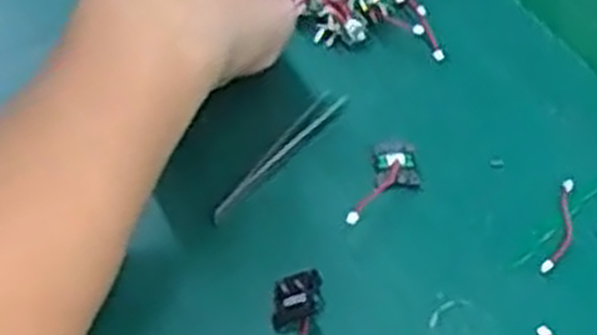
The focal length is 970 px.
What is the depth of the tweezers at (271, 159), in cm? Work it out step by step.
Opposite edges: (213, 222), (339, 96)
True span parallel to the image plane ≈ 8.7 cm
Span in pixels = sqrt((339 - 213)^2 + (222 - 96)^2) = 178 px
Distance from the camera = focal length * true span / span in pixels = 970 * 8.7 / 178 = 47.4 cm
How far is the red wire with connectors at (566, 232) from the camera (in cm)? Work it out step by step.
Opposite edges: (571, 178), (546, 274)
True span parallel to the image plane ≈ 4.6 cm
Span in pixels = sqrt((571 - 546)^2 + (274 - 178)^2) = 99 px
Distance from the camera = focal length * true span / span in pixels = 970 * 4.6 / 99 = 45.1 cm
